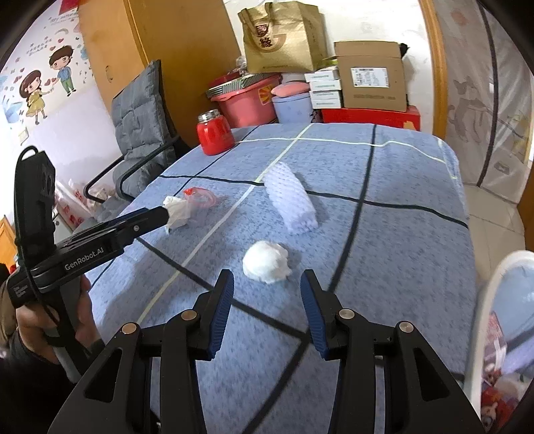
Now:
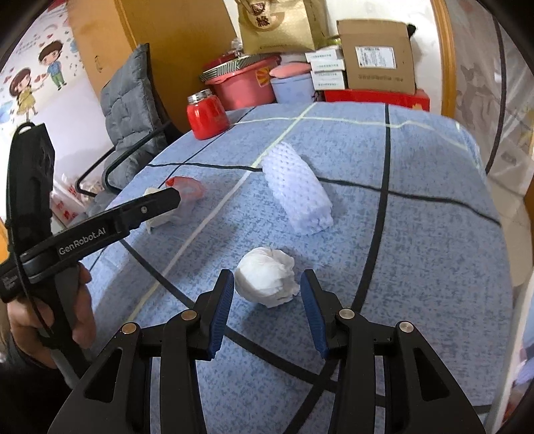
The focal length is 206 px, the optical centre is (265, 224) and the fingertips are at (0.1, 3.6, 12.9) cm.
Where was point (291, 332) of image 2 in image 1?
[285, 301]
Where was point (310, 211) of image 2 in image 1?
[299, 215]
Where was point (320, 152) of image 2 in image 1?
[312, 169]
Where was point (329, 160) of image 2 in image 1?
[318, 177]
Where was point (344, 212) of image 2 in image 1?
[327, 217]
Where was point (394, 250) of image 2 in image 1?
[364, 244]
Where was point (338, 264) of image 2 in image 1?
[320, 254]
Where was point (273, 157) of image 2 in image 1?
[273, 175]
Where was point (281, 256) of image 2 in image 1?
[278, 247]
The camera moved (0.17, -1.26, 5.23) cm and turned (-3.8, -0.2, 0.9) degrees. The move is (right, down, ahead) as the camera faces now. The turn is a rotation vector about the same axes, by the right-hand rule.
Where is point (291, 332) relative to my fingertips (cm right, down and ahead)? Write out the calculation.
Same point in image 1: (285, 301)
Lens distortion: too large to triangulate
Depth by eye ≈ 11.1 cm
Right of the camera ≈ 1.6 cm
Down from the camera ≈ 6.4 cm
Offset = (right, down, depth) − fingertips = (1.6, 6.4, 11.1) − (0.1, 3.6, 12.9) = (1.5, 2.8, -1.8) cm
Between the fingers? no
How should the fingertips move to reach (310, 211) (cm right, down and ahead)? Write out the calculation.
Same point in image 1: (299, 215)
Lens distortion: too large to triangulate
Depth by eye ≈ 13.7 cm
Right of the camera = (x − centre x) × depth / focal length = (310 − 265) × 13.7 / 206 = 3.0 cm
Down from the camera = (y − centre y) × depth / focal length = (211 − 224) × 13.7 / 206 = -0.9 cm
Offset = (right, down, depth) − fingertips = (3.0, -0.9, 13.7) − (0.1, 3.6, 12.9) = (2.9, -4.5, 0.8) cm
Between the fingers? no
